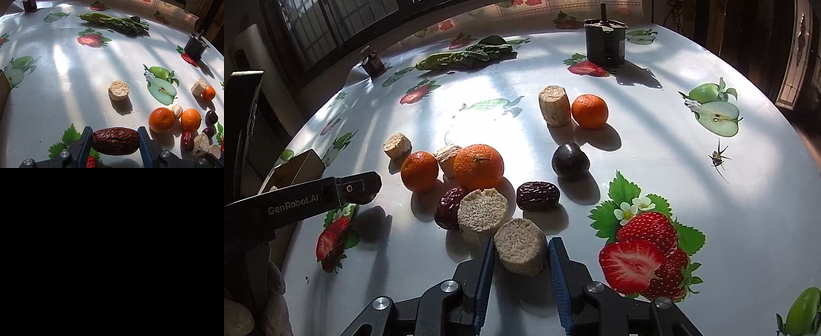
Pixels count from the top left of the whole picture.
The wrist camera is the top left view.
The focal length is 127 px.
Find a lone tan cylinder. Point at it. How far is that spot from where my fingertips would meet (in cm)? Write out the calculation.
Where the fingertips would meet: pixel (114, 129), depth: about 13.1 cm
Lone tan cylinder: pixel (118, 90), depth: about 16.8 cm
Ahead = object depth - fingertip depth = 16.8 - 13.1 = 3.7 cm
Right of the fingertips: about 0.5 cm
Down from the fingertips: about -4.3 cm
Straight-line distance = sqrt(ahead^2 + right^2 + down^2) = sqrt(3.7^2 + 0.5^2 + (-4.3)^2) = 5.7 cm
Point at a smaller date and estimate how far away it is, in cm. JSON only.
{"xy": [187, 141], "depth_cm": 14.1}
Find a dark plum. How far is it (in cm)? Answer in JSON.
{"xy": [211, 118], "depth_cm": 17.6}
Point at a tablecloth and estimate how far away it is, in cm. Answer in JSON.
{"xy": [66, 73], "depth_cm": 18.8}
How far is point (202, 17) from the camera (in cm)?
93.8
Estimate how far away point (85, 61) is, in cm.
21.1
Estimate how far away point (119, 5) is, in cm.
42.4
